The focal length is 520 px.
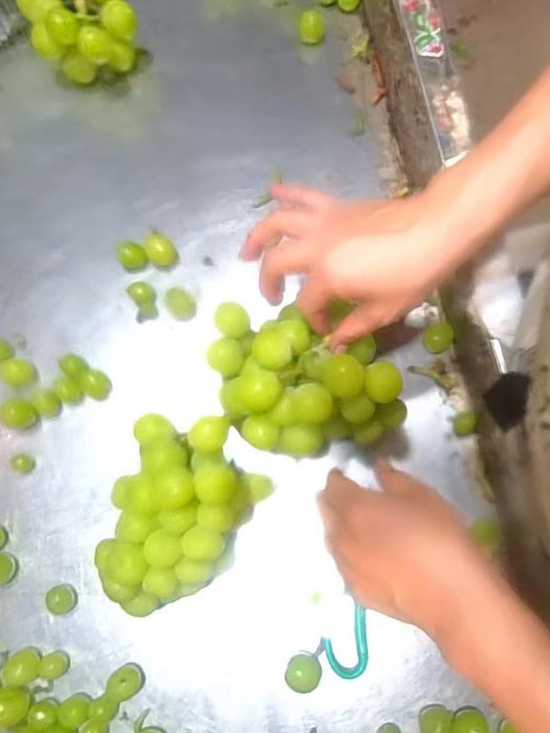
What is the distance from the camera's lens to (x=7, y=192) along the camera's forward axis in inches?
21.91

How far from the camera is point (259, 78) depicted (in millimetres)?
567

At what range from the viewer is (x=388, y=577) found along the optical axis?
27.1 centimetres

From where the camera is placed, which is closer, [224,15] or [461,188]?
[461,188]

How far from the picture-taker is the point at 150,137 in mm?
564

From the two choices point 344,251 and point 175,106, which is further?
point 175,106

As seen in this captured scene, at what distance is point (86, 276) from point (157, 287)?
0.277 feet

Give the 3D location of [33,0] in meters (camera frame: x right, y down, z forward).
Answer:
(-0.206, -0.313, 0.529)

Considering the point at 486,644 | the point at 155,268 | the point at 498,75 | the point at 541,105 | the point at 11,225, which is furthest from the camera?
the point at 498,75

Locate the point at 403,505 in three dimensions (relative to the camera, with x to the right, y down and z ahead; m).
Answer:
(0.075, 0.081, 0.283)

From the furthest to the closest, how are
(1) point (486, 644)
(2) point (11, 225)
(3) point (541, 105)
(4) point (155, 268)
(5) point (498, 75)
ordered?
(5) point (498, 75) > (2) point (11, 225) > (4) point (155, 268) > (3) point (541, 105) > (1) point (486, 644)

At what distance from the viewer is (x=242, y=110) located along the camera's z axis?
1.828ft

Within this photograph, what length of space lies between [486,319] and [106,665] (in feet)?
1.333

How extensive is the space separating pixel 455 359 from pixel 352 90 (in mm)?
291

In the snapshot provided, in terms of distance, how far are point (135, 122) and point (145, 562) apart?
0.437 metres

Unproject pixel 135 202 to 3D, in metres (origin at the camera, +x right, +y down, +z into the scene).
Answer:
(-0.130, -0.152, 0.545)

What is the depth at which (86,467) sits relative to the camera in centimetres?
46.5

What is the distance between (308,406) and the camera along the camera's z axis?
357 millimetres

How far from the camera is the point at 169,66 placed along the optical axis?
57.4 centimetres

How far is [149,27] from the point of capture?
575mm

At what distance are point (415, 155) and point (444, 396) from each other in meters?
0.217

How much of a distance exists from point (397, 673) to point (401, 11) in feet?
1.783

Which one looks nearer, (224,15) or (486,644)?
(486,644)
